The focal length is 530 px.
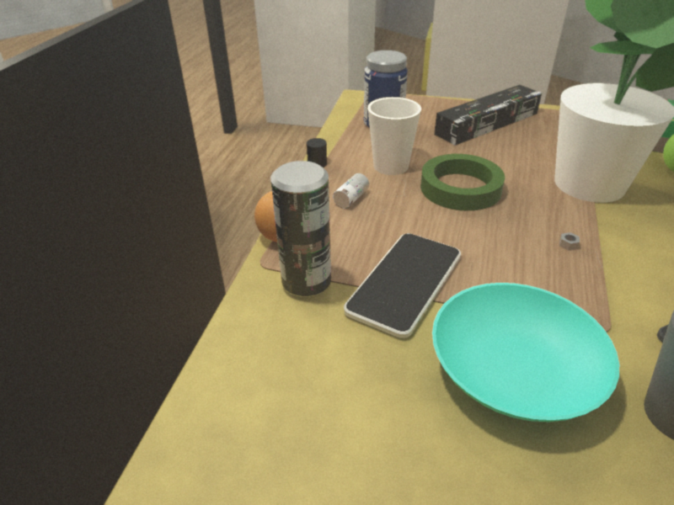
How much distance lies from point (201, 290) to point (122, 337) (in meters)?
0.32

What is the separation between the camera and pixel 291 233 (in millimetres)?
493

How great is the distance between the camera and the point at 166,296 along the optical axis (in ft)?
3.67

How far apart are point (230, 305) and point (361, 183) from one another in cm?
24.3

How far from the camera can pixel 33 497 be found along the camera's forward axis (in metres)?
0.80

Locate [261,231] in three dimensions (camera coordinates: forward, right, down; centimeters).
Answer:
(59.8, -8.5, -2.4)

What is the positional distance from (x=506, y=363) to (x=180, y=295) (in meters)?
0.87

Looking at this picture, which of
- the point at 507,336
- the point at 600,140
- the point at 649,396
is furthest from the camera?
the point at 600,140

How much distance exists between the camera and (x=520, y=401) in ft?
1.45

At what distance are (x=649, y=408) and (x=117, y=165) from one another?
82.6 centimetres

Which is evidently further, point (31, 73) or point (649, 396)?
point (31, 73)

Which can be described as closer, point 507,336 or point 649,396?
point 649,396

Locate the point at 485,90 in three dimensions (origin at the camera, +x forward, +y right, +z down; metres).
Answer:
(2.221, 0.626, -0.683)

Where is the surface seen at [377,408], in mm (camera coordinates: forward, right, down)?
(442, 34, 131)

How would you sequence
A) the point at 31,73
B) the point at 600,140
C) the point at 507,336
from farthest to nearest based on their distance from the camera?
1. the point at 31,73
2. the point at 600,140
3. the point at 507,336

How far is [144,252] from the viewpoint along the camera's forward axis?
1011mm

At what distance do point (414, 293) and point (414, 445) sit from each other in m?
0.17

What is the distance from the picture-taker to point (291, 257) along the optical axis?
0.51 meters

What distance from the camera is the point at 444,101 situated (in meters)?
0.94

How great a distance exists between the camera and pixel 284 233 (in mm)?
497

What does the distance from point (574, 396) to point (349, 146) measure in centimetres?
49.7

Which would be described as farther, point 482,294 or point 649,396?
point 482,294

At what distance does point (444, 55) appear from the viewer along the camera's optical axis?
2174 mm
